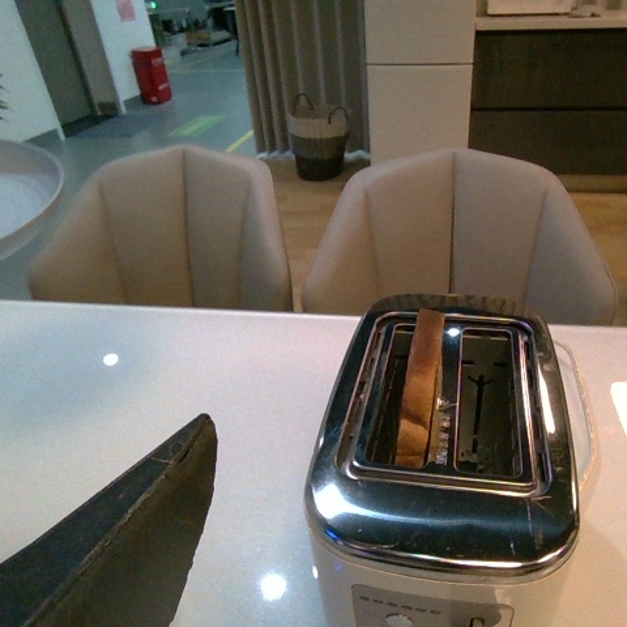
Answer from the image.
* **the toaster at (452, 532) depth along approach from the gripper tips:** 9.5 centimetres
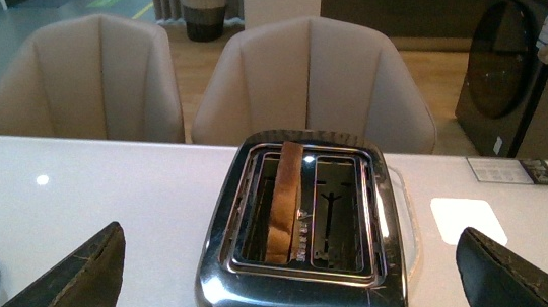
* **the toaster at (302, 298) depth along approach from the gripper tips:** 10.6 centimetres
